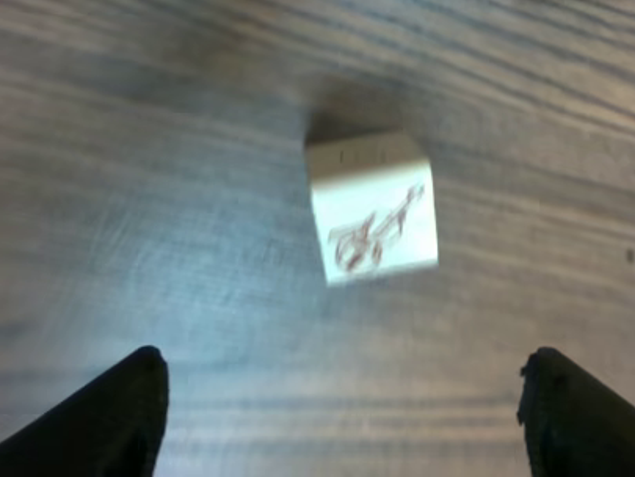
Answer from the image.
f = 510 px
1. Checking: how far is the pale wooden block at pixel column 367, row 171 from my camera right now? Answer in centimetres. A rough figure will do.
It's about 13 centimetres away.
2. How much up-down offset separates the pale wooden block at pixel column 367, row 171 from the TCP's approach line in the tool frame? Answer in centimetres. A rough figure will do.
Target offset 2 centimetres up.
